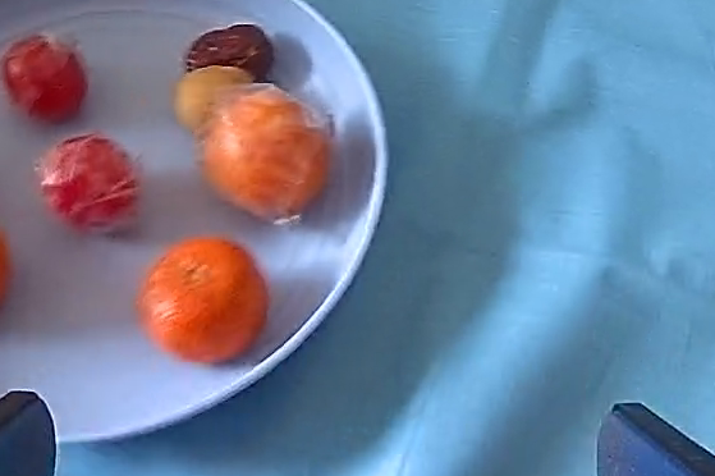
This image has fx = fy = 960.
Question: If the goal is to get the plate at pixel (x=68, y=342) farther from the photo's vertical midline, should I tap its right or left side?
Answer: Right

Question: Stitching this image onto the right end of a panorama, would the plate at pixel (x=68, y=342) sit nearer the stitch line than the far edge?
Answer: Yes

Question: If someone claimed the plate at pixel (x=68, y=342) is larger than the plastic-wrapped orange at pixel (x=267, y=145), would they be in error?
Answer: No

